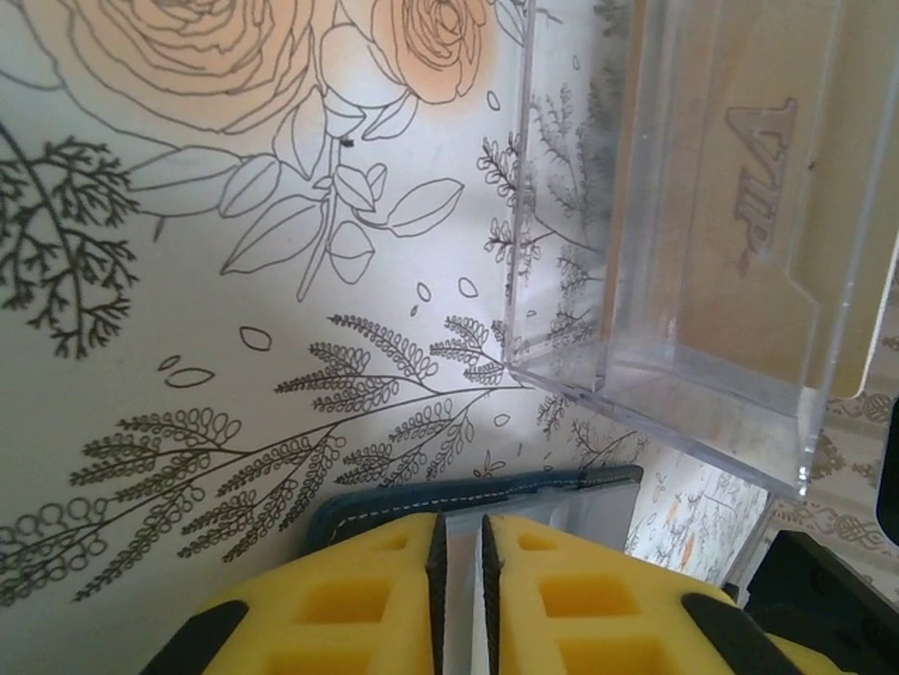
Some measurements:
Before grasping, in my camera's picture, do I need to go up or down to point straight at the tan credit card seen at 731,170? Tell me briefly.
Up in the wrist-cam view.

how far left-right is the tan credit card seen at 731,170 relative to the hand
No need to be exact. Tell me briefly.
Roughly 5 cm to the right.

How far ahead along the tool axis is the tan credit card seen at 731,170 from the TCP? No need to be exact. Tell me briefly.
About 5 cm.

